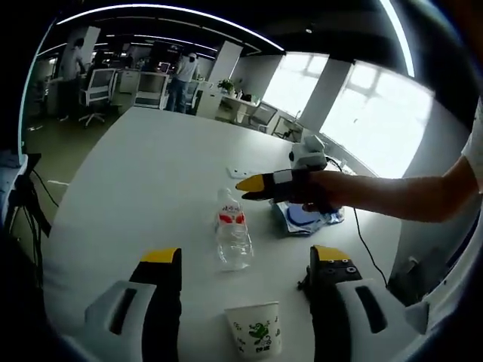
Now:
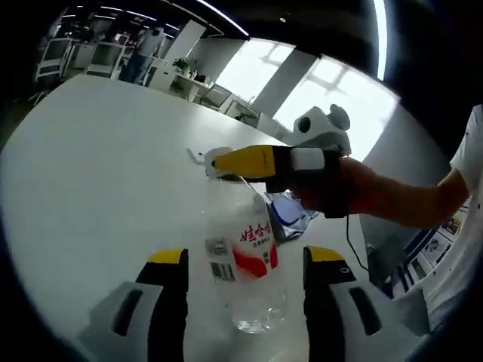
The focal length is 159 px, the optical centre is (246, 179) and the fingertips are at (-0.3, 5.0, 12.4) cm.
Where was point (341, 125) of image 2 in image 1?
[317, 149]
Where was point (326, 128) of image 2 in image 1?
[299, 156]
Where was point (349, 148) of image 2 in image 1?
[321, 164]
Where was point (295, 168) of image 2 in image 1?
[275, 183]
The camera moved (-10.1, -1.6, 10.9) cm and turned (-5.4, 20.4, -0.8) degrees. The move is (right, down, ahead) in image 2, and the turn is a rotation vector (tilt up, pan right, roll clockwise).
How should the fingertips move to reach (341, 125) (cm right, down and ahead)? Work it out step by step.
In image 1: (317, 149)
Lens distortion: too large to triangulate
Estimated depth ≈ 17.8 cm
Right of the camera ≈ 12.9 cm
Down from the camera ≈ -7.4 cm
Offset = (right, down, depth) - fingertips = (12.9, -7.4, 17.8) - (-0.3, 5.0, 12.4) = (13.2, -12.4, 5.4) cm
Between the fingers? no
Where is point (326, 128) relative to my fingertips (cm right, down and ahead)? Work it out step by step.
In image 1: (299, 156)
Lens distortion: too large to triangulate
Estimated depth ≈ 17.1 cm
Right of the camera ≈ 9.9 cm
Down from the camera ≈ -6.3 cm
Offset = (right, down, depth) - fingertips = (9.9, -6.3, 17.1) - (-0.3, 5.0, 12.4) = (10.2, -11.3, 4.7) cm
Between the fingers? no
